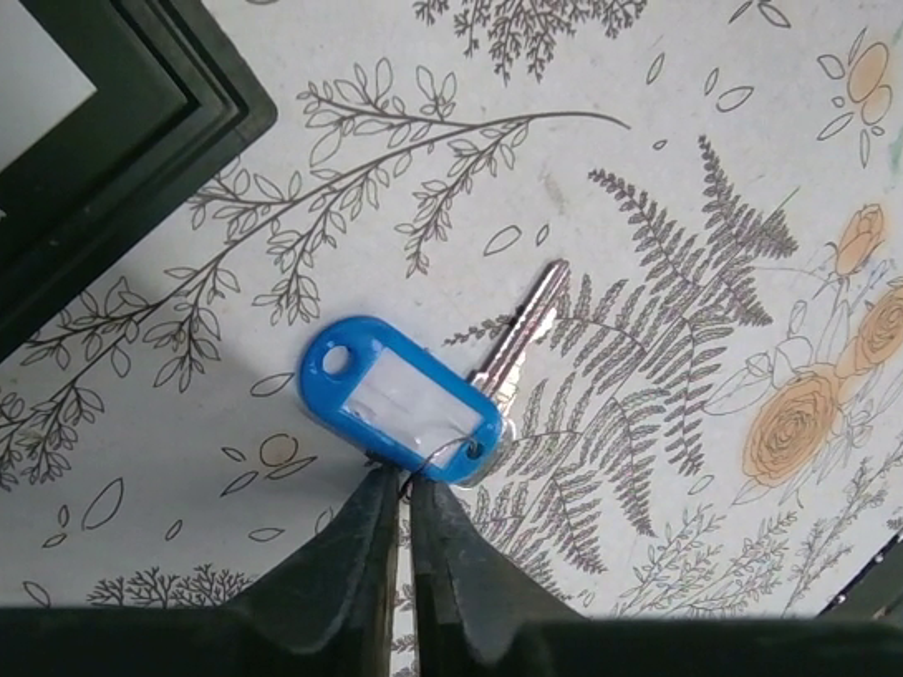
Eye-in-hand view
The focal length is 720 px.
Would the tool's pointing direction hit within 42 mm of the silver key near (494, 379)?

Yep

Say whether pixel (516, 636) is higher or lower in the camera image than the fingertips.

Lower

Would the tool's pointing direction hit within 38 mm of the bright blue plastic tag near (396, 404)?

Yep

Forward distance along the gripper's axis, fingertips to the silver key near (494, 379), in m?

Roughly 0.020 m

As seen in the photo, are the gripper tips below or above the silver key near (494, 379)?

Below

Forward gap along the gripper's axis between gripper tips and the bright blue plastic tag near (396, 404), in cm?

Roughly 0.8 cm

